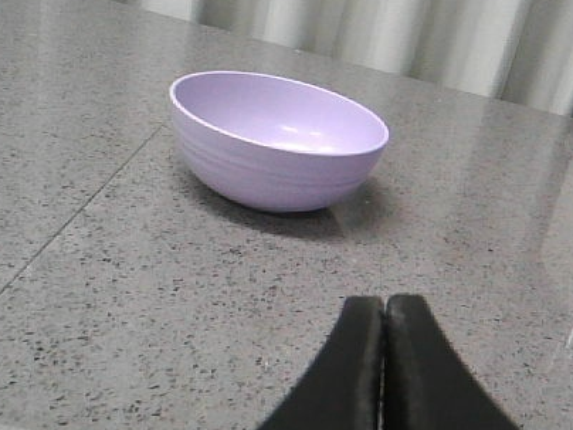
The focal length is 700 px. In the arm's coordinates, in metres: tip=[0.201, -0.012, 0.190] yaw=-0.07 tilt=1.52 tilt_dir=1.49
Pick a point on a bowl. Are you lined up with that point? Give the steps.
Bowl: pixel (244, 112)
Spot straight below the gripper: below the picture
Gap right in the picture ~ -0.074 m
Gap up in the picture ~ 0.367 m
Picture right, in the arm's axes = (cos(yaw), sin(yaw)) = (cos(-0.07), sin(-0.07)) = (0.998, -0.070)
Picture up, in the arm's axes = (-sin(yaw), cos(yaw)) = (0.070, 0.998)
Move = gap right * picture right + gap up * picture up = -0.074 * (0.998, -0.070) + 0.367 * (0.070, 0.998) = (-0.048, 0.371) m
Goal = tip + move = (0.201, -0.012) + (-0.048, 0.371) = (0.153, 0.359) m
Distance to move = sqrt((-0.048)**2 + 0.371**2) = 0.374 m
Lined up (within 0.02 m)? 0.374 >= 0.02, so no
